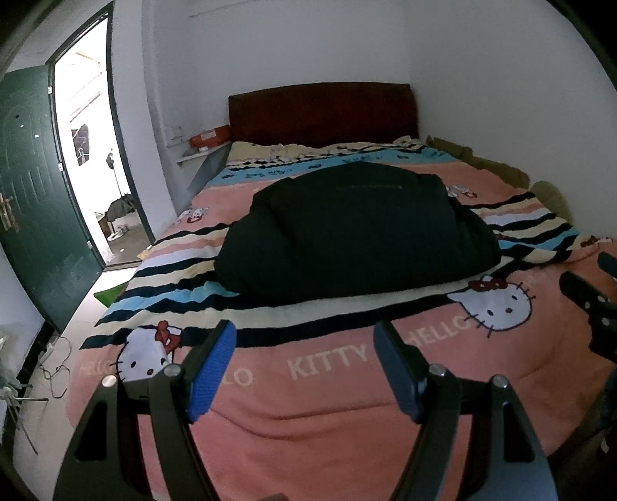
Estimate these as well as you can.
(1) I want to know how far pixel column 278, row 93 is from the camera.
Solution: I'd say 148.4 cm.
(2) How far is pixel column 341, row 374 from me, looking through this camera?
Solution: Roughly 25.1 cm.
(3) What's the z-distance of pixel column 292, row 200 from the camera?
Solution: It's roughly 40.9 cm from the lens.
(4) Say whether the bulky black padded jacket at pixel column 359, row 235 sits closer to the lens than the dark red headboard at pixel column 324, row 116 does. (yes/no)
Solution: yes
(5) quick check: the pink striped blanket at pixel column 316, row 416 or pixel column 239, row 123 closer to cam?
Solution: The pink striped blanket at pixel column 316, row 416 is closer to the camera.
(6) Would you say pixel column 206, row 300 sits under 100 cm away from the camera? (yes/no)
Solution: yes
